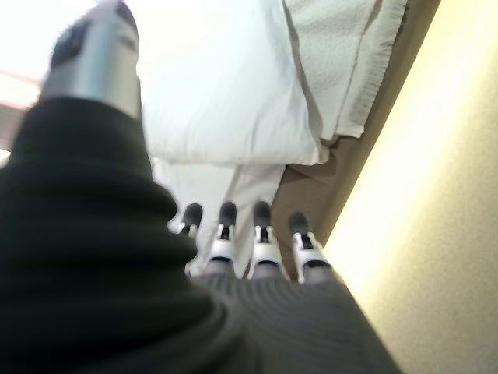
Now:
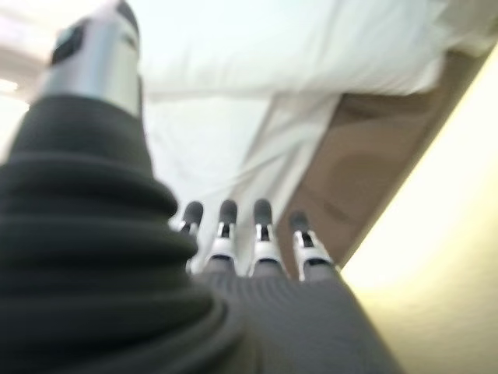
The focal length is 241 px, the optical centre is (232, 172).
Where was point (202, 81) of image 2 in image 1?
[193, 155]
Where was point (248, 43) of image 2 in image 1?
[215, 135]
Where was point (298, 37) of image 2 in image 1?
[240, 135]
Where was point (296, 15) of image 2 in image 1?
[238, 122]
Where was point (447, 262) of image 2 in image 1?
[382, 289]
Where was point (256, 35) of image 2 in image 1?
[219, 131]
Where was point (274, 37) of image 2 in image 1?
[228, 134]
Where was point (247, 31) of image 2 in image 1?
[215, 129]
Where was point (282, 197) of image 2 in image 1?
[254, 237]
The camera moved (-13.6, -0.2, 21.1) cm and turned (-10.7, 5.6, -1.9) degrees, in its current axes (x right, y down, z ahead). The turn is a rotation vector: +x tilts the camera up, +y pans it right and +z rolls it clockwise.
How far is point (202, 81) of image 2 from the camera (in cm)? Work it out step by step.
Same point in image 1: (193, 155)
Lens distortion: small
Without the rotation = (193, 155) rotated by (10.7, -5.6, 1.9) degrees = (168, 106)
Shift in x = 168 - 202 = -34 px
Pixels from centre = 168 - 232 = -64 px
Depth = (focal length * move right - pixels from centre * move ahead) / shift = (241 * (-13.6) - (-64) * 21.1) / (-34) = (-3277.6 - (-1350.4)) / (-34) = -1927.2 / (-34) = 56.7 cm
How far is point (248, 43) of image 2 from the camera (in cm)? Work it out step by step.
Same point in image 1: (215, 135)
Lens distortion: small
Without the rotation = (215, 135) rotated by (10.7, -5.6, 1.9) degrees = (192, 85)
Shift in x = 192 - 248 = -56 px
Pixels from centre = 192 - 232 = -40 px
Depth = (focal length * move right - pixels from centre * move ahead) / shift = (241 * (-13.6) - (-40) * 21.1) / (-56) = (-3277.6 - (-844)) / (-56) = -2433.6 / (-56) = 43.5 cm
